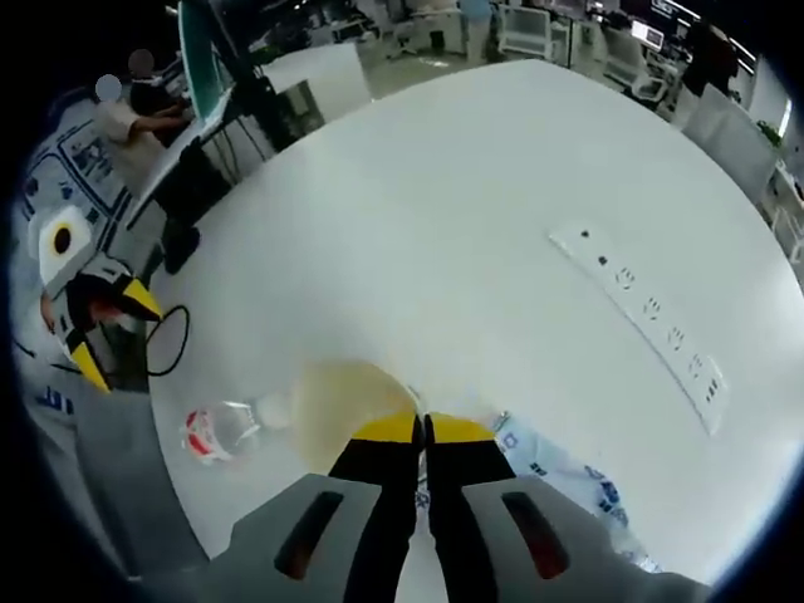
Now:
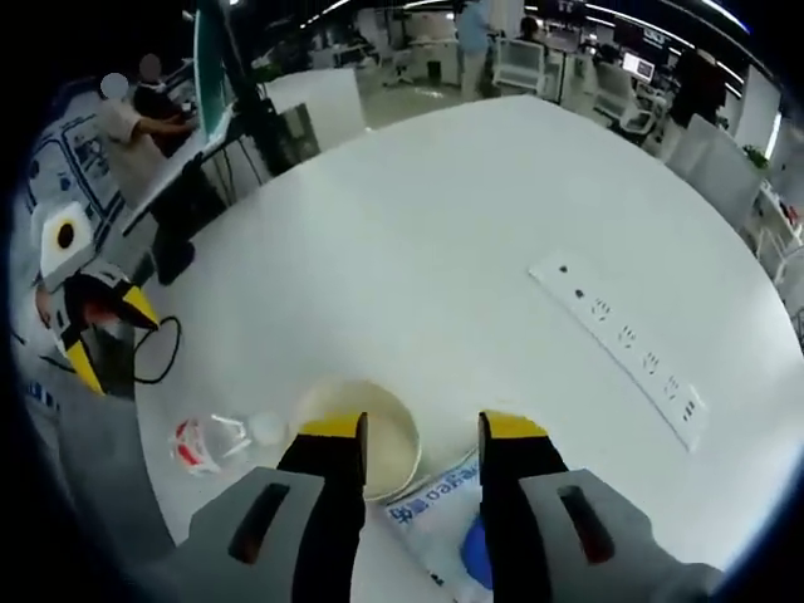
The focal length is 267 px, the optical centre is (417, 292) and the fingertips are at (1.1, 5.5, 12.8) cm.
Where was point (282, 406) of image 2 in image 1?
[289, 385]
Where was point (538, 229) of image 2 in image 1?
[554, 192]
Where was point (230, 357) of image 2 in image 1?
[238, 340]
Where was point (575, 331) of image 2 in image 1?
[598, 299]
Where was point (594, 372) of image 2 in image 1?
[619, 345]
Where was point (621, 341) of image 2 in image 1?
[646, 312]
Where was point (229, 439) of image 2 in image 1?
[239, 425]
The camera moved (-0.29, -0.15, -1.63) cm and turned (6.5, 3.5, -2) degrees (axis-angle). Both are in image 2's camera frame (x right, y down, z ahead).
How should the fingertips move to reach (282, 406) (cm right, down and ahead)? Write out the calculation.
Match in image 1: (289, 385)
Lens distortion: too large to triangulate
Depth ≈ 20.9 cm
Right of the camera ≈ -12.6 cm
Down from the camera ≈ 10.6 cm
Offset = (right, down, depth) - fingertips = (-12.6, 10.6, 20.9) - (1.1, 5.5, 12.8) = (-13.7, 5.1, 8.1) cm
Would the fingertips close on that exact spot? no
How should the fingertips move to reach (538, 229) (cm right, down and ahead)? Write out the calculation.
Match in image 1: (554, 192)
Lens distortion: too large to triangulate
Depth ≈ 29.6 cm
Right of the camera ≈ 14.8 cm
Down from the camera ≈ -7.7 cm
Offset = (right, down, depth) - fingertips = (14.8, -7.7, 29.6) - (1.1, 5.5, 12.8) = (13.7, -13.2, 16.8) cm
Would the fingertips close on that exact spot? no
